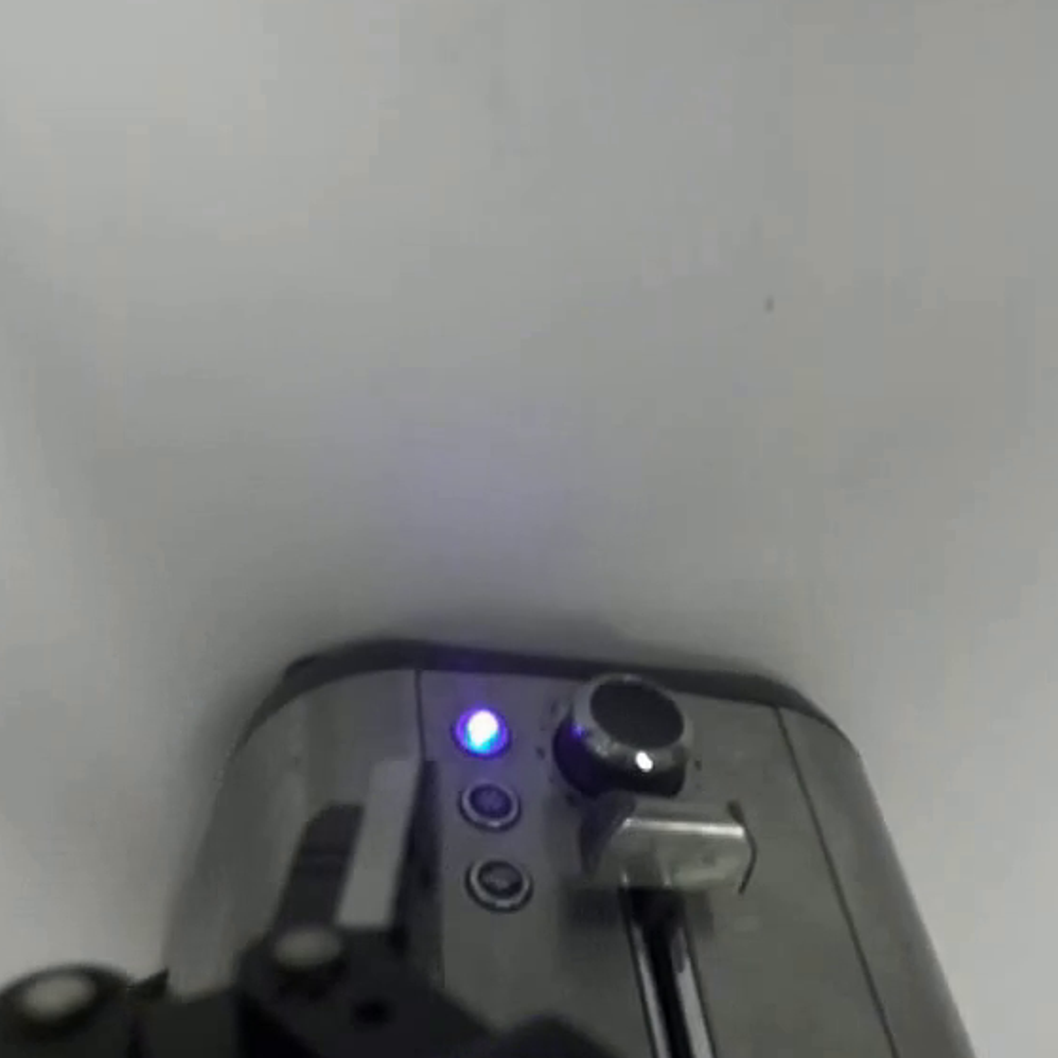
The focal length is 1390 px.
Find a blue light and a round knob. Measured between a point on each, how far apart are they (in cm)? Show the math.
Blue light: pixel (479, 727), depth ≈ 28.7 cm
Round knob: pixel (621, 746), depth ≈ 27.2 cm
Difference across the image ≈ 2.9 cm
Depth difference = 28.7 - 27.2 = 1.5 cm
Total distance = sqrt(difference across the image^2 + depth difference^2) = sqrt(2.9^2 + 1.5^2) = 3.3 cm
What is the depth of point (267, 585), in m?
0.303
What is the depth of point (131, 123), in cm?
24.1
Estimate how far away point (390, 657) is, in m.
0.309
